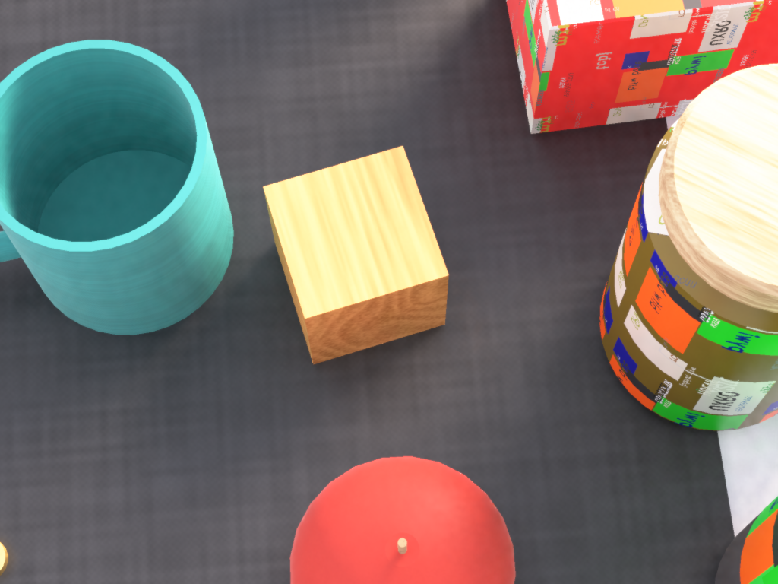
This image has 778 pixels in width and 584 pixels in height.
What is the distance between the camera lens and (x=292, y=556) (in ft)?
1.461

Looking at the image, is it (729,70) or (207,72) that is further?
(207,72)

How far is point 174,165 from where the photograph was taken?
52.9 cm

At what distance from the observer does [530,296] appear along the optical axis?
51.5 cm

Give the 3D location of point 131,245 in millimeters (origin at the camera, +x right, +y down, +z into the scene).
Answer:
(-76, -14, 444)

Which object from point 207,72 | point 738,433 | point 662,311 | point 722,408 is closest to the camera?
point 662,311

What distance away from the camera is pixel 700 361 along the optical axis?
0.436 m

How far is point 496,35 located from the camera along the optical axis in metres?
0.550

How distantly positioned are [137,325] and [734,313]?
8.02 inches

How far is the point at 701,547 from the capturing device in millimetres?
485

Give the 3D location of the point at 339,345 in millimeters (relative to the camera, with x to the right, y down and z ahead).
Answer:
(-16, 18, 498)

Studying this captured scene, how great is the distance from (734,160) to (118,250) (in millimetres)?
178

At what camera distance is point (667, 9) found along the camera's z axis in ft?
1.539

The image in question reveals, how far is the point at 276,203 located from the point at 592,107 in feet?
0.397

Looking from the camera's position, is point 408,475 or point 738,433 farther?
point 738,433

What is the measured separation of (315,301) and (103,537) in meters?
0.106

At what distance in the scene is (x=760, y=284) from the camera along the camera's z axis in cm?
38.4
